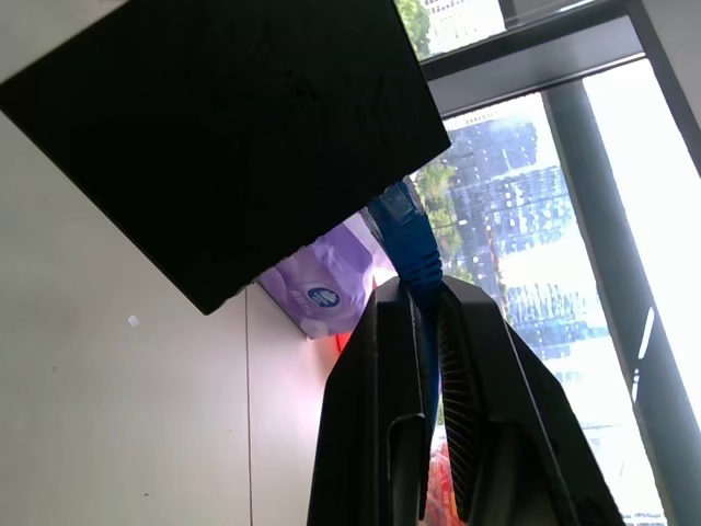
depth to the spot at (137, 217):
7.2 centimeters
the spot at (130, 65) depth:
6.5 centimeters
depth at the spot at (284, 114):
7.2 centimeters
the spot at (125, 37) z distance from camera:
6.4 centimeters
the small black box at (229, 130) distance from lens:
7.2 centimeters
